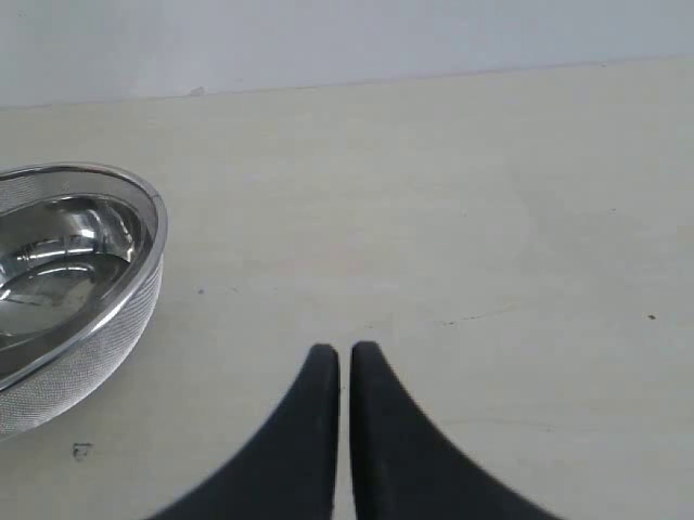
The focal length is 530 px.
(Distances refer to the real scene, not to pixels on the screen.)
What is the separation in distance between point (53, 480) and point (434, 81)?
548 millimetres

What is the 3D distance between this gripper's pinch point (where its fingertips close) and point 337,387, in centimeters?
2.5

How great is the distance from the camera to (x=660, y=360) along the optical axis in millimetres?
304

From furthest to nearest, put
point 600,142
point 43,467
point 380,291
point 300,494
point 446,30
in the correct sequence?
point 446,30, point 600,142, point 380,291, point 43,467, point 300,494

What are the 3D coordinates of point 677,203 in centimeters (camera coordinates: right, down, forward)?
(25.5, -2.6, 41.5)

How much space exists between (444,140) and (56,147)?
42.0 centimetres

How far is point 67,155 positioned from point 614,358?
21.57 inches

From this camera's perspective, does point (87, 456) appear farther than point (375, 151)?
No

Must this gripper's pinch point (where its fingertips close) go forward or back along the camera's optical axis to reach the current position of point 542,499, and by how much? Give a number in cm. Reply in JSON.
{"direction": "forward", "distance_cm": 13.0}

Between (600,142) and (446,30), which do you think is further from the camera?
(446,30)

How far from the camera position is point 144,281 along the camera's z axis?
0.962 feet

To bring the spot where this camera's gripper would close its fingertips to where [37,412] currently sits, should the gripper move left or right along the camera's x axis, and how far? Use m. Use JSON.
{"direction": "left", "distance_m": 0.147}

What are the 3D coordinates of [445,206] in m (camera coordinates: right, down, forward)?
(0.082, -0.026, 0.441)

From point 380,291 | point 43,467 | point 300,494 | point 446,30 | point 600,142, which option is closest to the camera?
point 300,494

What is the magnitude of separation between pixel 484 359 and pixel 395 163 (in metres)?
0.238

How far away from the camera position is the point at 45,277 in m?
0.352

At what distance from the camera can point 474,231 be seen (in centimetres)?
41.2

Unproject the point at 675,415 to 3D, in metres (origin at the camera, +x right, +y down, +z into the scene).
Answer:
(0.169, 0.091, 0.277)

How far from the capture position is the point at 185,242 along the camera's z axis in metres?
0.435

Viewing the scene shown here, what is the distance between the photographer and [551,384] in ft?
0.979

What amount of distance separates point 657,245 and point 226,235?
32.2cm

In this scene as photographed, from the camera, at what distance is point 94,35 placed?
2.082 ft

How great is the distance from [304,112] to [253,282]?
28.6 cm

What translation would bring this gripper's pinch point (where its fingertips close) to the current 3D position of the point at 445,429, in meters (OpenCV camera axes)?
(0.053, 0.069, 0.163)

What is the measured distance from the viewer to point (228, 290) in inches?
15.12

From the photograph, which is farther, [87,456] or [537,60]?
[537,60]

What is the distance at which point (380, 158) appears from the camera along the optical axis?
51.3 cm
